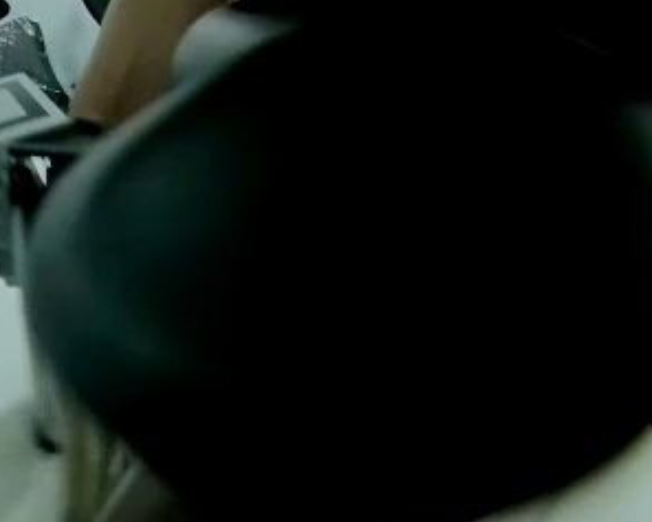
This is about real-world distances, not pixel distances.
Measured point to point, the spot at pixel (16, 153) and the spot at pixel (98, 95) are 7.3 centimetres apart.
The image puts the spot at pixel (78, 122) at a depth of 12.9 centimetres.
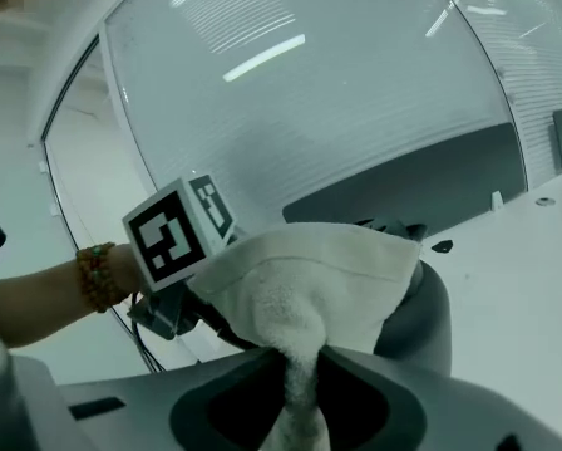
Measured point to point, the spot at pixel (476, 248) and the spot at pixel (287, 209) are 48.7 centimetres apart.
The image puts the spot at pixel (399, 103) at a depth of 44.6 centimetres.
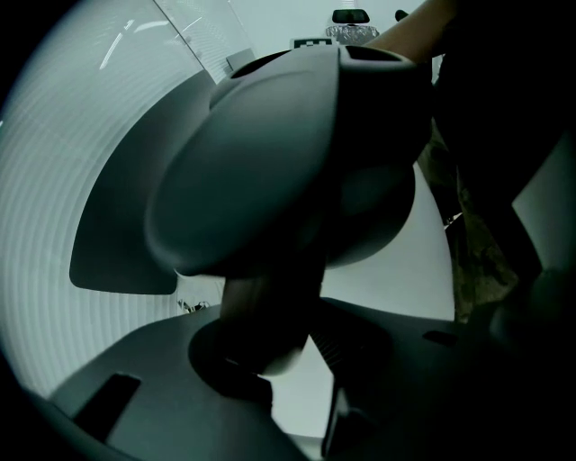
Measured point to point, the spot at pixel (205, 304) and the spot at pixel (199, 307) are 2.2 centimetres apart.
The image puts the spot at pixel (205, 304) at a depth of 24.7 centimetres.
